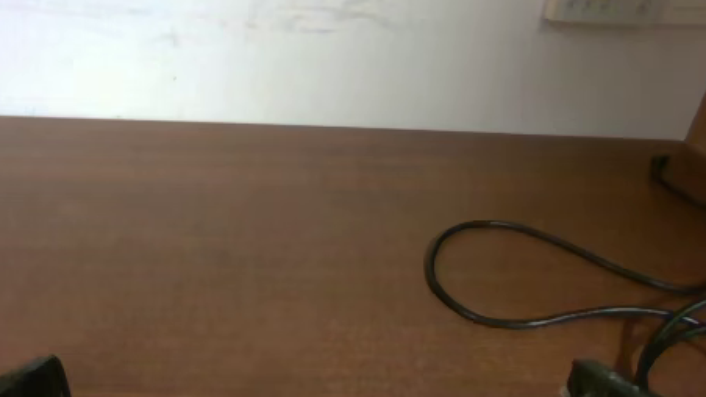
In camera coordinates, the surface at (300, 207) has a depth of forty-six centimetres.
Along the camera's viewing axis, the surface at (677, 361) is thirty-four centimetres out.
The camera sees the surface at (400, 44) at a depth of fifty-nine centimetres.
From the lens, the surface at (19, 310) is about thirty-two centimetres away.
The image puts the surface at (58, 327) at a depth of thirty-one centimetres.
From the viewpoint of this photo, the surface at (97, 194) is forty-four centimetres away.
